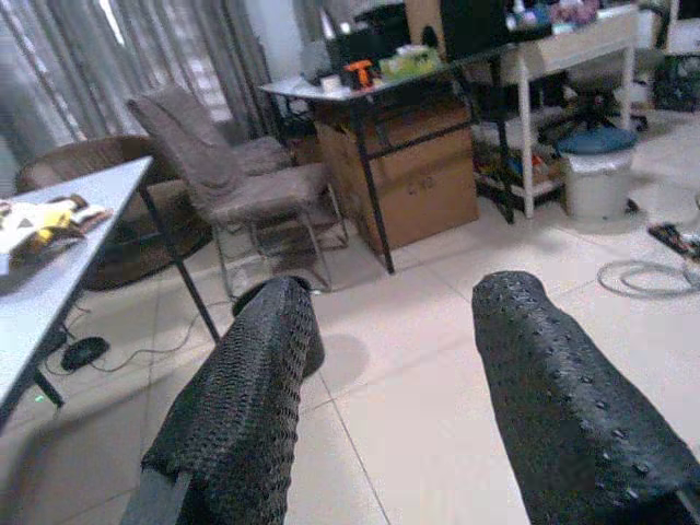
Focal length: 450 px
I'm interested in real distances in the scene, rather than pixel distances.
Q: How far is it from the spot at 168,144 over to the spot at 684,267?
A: Approximately 5.7 ft.
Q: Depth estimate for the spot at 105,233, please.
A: Approximately 2.6 ft.
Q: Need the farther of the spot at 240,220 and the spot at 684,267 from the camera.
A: The spot at 240,220.
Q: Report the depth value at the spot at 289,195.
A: Approximately 5.2 ft.
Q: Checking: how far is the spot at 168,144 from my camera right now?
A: Approximately 5.2 ft.
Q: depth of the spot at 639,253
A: Approximately 4.8 ft.
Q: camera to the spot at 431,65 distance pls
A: Approximately 5.0 ft.
